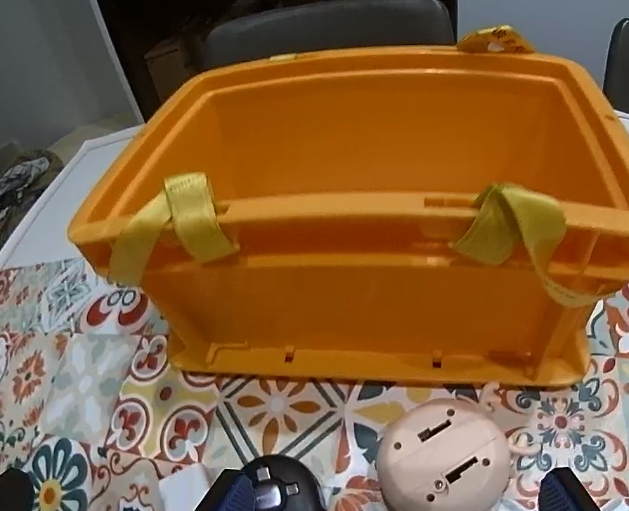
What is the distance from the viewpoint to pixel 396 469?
196 millimetres

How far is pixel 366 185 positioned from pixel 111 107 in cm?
151.7

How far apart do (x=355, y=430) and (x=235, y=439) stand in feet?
0.261

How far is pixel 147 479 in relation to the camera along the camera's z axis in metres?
0.253

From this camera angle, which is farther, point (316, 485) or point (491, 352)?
point (491, 352)

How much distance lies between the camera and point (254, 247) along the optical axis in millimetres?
193

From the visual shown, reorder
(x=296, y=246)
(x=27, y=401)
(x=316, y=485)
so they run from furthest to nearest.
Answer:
(x=27, y=401), (x=316, y=485), (x=296, y=246)

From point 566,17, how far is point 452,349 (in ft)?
2.791

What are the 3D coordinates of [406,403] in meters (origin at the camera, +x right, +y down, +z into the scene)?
(0.056, 0.091, 0.252)

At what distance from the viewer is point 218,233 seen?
0.179m

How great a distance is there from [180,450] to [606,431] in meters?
0.282

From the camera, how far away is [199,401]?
28.7 centimetres

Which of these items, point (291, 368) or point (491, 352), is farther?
point (291, 368)

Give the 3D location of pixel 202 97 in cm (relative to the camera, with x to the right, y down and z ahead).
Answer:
(-9.2, -12.9, 32.4)

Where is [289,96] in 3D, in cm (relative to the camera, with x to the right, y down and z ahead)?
(-2.3, -12.3, 31.9)

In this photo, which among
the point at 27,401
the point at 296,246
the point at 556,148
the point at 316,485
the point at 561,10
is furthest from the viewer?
the point at 561,10

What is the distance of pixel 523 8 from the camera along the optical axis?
2.366 feet

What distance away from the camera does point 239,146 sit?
35.8cm

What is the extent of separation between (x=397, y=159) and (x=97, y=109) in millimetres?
1587

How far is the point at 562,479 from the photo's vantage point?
83mm

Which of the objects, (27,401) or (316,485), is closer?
(316,485)

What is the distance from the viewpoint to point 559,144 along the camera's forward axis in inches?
9.96

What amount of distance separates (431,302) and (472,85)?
17.3cm
